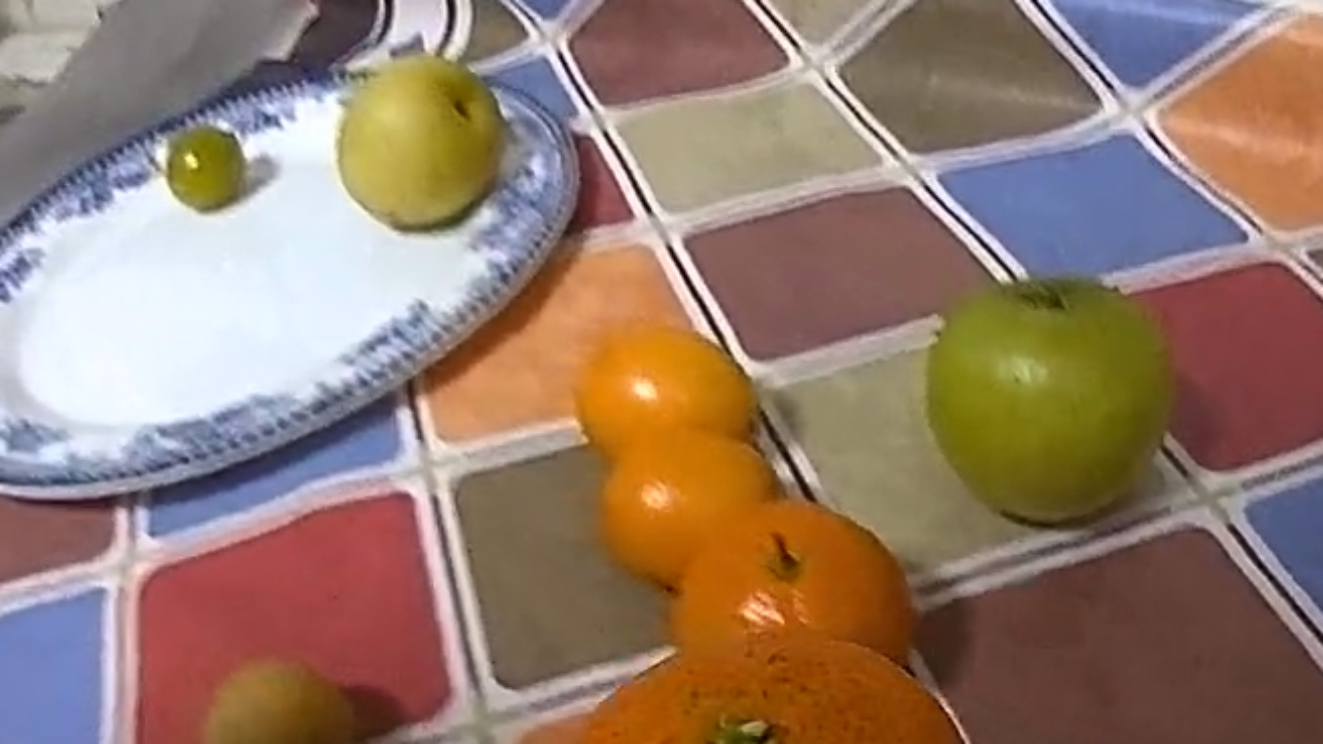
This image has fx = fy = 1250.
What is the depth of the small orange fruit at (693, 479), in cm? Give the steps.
Physical span ≈ 3.3 cm
Endpoints: (611, 554), (738, 439)
Span in the image = √((738 − 611)² + (554 − 439)²) = 171 px
Distance = focal length × physical span ÷ span in the image = 1250 × 3.3 ÷ 171 = 24.1 cm
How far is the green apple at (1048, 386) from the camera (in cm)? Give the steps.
Physical span ≈ 4.7 cm
Endpoints: (1048, 279), (1048, 523)
Span in the image = 523 − 279 = 244 px
Distance = focal length × physical span ÷ span in the image = 1250 × 4.7 ÷ 244 = 24.1 cm
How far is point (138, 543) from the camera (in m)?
0.272
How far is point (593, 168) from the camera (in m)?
0.375
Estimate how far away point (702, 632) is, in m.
0.207
